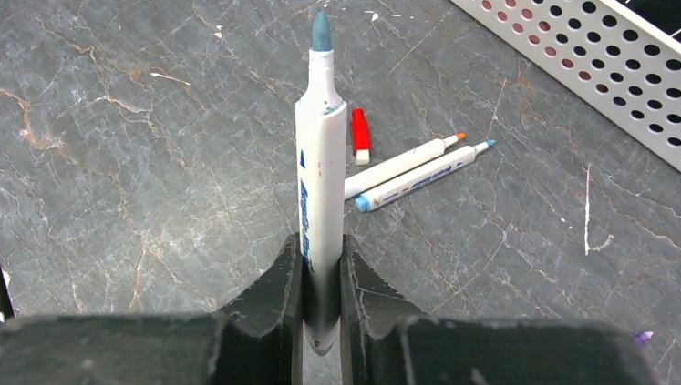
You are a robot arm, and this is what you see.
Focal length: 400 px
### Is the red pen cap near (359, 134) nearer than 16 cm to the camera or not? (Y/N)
N

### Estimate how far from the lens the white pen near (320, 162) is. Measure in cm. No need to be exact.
It's about 10 cm away.

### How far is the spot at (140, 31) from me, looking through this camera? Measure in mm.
Around 317 mm.

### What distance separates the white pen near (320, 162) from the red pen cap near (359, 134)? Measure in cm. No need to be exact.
19 cm

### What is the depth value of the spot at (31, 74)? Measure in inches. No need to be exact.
That's 12 in.

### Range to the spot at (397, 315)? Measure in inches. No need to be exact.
3 in or so.

